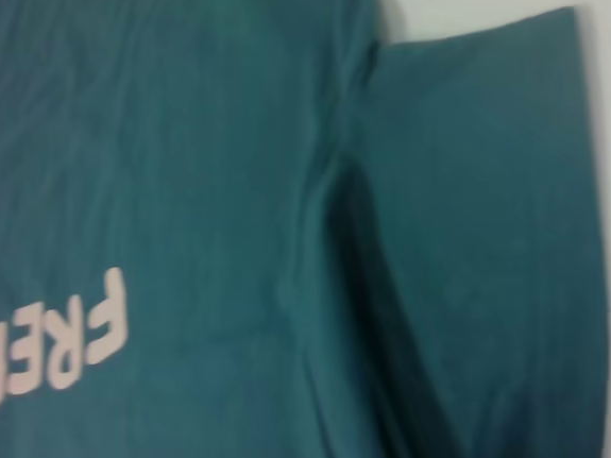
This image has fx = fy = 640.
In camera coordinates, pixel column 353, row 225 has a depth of twenty-six centimetres.
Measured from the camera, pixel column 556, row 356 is twenty centimetres away.
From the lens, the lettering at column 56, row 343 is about thirty-seven centimetres away.
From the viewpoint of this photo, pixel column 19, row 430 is thirty-seven centimetres away.
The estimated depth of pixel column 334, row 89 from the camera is twenty-nine centimetres.
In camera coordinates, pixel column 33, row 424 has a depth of thirty-seven centimetres.
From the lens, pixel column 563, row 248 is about twenty-one centimetres away.
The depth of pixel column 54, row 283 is thirty-nine centimetres.
